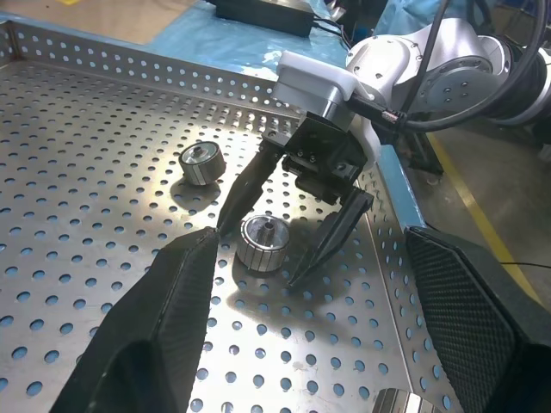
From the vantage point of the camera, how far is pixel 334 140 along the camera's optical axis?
0.234m

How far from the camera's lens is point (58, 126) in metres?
0.308

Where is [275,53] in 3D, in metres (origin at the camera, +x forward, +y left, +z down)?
(0.580, 0.002, -0.269)

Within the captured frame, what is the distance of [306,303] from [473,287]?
0.519 feet

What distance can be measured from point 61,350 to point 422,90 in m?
0.289

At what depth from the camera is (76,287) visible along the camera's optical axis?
0.196 metres

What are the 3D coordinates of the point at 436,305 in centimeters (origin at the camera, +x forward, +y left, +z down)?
(8.5, -4.0, 2.4)

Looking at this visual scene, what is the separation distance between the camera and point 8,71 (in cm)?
36.0

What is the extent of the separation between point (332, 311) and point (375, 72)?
175 millimetres

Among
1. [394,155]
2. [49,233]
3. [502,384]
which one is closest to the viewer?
[502,384]

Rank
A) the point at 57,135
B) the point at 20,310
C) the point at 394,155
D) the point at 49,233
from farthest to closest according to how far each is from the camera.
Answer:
the point at 394,155 → the point at 57,135 → the point at 49,233 → the point at 20,310

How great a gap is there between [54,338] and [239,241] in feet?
0.384

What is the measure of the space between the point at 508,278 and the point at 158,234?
0.215 metres

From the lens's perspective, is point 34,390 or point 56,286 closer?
point 34,390

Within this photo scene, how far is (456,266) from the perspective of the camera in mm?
76

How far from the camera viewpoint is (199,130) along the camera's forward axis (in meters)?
0.355

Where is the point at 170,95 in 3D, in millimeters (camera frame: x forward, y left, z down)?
(398, 124, -135)

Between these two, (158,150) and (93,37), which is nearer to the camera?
(158,150)

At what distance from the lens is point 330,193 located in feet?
0.856

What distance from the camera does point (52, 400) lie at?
15.2cm

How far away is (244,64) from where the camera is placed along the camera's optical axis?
51.2 centimetres

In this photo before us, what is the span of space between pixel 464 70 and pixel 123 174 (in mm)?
274

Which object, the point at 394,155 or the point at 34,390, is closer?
the point at 34,390
